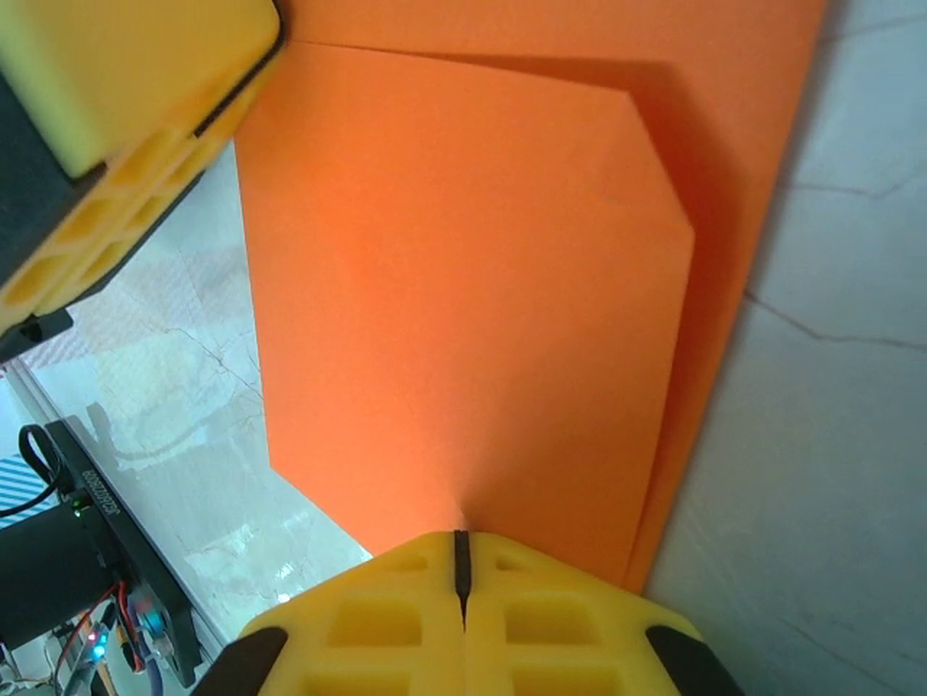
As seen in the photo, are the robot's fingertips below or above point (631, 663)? The robot's fingertips appear above point (631, 663) in the photo.
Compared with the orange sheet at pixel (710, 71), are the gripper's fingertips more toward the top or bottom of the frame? The gripper's fingertips are closer to the bottom edge than the orange sheet at pixel (710, 71).
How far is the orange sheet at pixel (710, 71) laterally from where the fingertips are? Looks like 20 mm right.
